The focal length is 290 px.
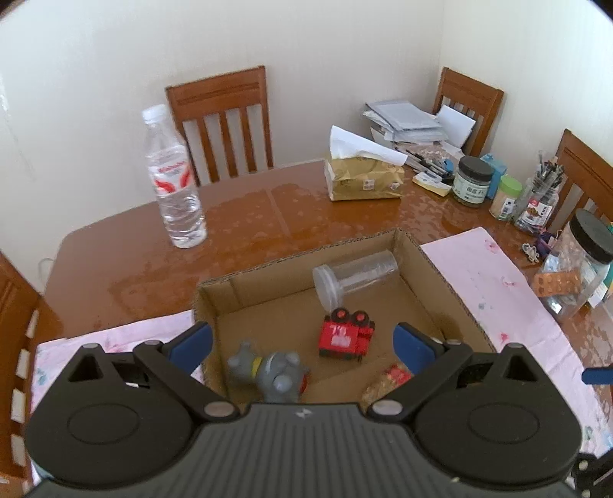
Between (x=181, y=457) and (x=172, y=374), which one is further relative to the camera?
(x=172, y=374)

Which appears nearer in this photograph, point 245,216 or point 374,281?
point 374,281

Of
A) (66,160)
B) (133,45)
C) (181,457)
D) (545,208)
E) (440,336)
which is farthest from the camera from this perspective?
(66,160)

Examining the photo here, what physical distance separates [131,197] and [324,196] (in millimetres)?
995

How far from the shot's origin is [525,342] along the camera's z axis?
10.89 inches

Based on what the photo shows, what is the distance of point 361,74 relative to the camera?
1.064 m

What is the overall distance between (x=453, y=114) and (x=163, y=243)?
1292 mm

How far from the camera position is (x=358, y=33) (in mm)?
916

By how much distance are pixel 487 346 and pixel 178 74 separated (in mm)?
1157

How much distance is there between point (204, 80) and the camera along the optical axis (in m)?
0.848

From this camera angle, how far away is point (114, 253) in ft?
1.393

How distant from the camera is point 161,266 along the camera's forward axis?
399 mm

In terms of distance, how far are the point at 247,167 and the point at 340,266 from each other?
0.952m

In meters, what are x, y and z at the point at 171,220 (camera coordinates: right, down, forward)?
(-0.192, -0.053, 0.383)

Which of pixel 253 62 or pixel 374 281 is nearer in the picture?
pixel 374 281

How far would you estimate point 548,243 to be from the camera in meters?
0.363

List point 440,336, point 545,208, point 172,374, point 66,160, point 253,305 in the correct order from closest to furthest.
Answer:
point 172,374, point 440,336, point 253,305, point 545,208, point 66,160

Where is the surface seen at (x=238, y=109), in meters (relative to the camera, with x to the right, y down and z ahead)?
(-0.247, -0.570, 0.978)

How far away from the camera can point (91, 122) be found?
2.589ft

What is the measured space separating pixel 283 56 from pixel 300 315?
3.411ft

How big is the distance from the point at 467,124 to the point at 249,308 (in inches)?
48.60

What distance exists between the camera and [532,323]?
0.294 meters

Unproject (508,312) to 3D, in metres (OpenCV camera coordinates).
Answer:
(0.282, 0.076, 0.311)
